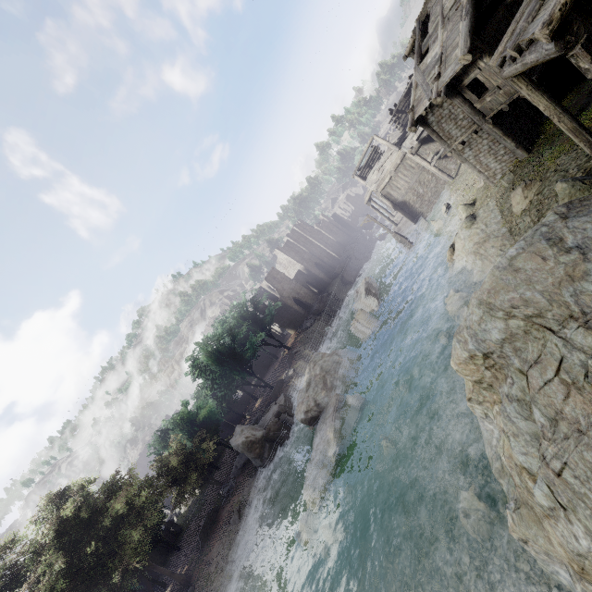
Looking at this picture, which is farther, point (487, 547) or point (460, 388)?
point (460, 388)

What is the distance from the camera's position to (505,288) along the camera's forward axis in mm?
8117

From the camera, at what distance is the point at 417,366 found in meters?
17.5

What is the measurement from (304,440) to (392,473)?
40.9 ft

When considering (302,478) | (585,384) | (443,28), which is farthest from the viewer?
(302,478)

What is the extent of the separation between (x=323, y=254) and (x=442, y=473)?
5390 centimetres

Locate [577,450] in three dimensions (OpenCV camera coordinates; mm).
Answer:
(4925, 2709, 5176)

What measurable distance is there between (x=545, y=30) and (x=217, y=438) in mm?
34101

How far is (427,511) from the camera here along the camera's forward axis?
1127 centimetres

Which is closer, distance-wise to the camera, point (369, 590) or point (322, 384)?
point (369, 590)

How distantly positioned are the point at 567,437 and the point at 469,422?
264 inches

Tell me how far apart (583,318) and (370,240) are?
5342 centimetres

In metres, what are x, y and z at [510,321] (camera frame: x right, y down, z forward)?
(5.60, 0.67, 7.75)

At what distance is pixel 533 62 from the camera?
793 cm

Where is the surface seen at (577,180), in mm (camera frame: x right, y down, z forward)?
(9367, -3830, 9844)

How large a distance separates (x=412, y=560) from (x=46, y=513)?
27.8m

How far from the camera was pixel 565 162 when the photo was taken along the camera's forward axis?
12.2m

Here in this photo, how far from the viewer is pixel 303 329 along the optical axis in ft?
162

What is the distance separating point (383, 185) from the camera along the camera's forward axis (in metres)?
32.8

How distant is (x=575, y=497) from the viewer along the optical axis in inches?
195

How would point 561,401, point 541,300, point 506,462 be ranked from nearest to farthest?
point 561,401, point 541,300, point 506,462

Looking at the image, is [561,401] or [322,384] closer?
[561,401]

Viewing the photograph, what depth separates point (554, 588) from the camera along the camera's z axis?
688cm
